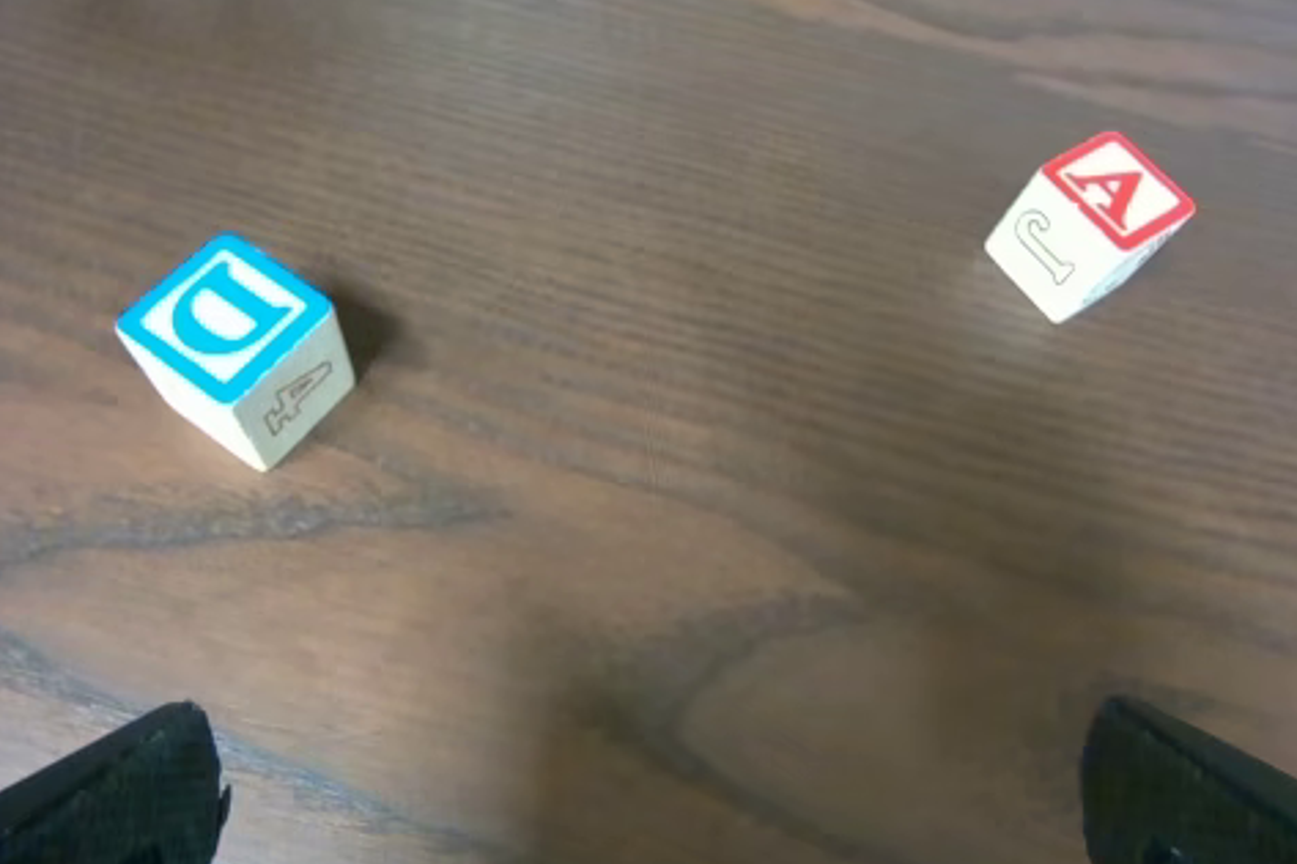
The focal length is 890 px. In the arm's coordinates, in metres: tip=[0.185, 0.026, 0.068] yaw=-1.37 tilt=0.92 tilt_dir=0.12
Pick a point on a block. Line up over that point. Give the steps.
Block: at (234, 338)
Spot straight below the gripper: (587, 831)
Offset right in the picture ≈ -0.071 m
Offset up in the picture ≈ 0.081 m
Picture right, in the arm's axes = (cos(yaw), sin(yaw)) = (cos(-1.37), sin(-1.37)) = (0.199, -0.980)
Picture up, in the arm's axes = (-sin(yaw), cos(yaw)) = (0.980, 0.199)
Move = offset right · picture right + offset up · picture up = -0.071 · (0.199, -0.980) + 0.081 · (0.980, 0.199) = (0.065, 0.086) m
Target = tip + move = (0.185, 0.026) + (0.065, 0.086) = (0.250, 0.112) m
Length of the move = √(0.065² + 0.086²) = 0.108 m
Lined up before the move (within 0.02 m)? 0.108 ≥ 0.02, so no
